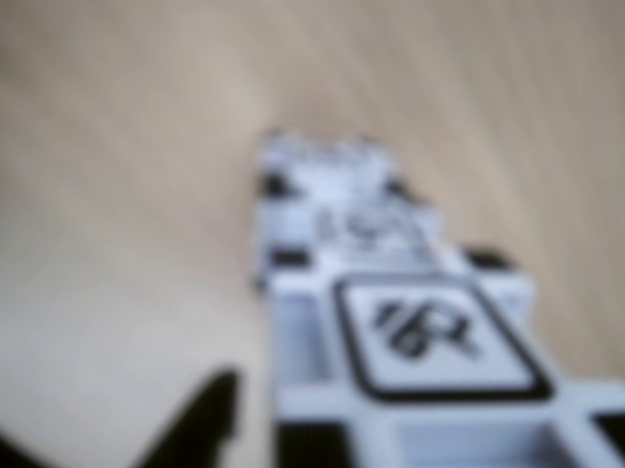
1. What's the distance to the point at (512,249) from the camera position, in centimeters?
19.2 centimeters.
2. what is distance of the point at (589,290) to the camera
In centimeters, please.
21.1 centimeters.
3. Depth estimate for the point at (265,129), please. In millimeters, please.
149 millimeters.
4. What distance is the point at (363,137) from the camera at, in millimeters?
153 millimeters.
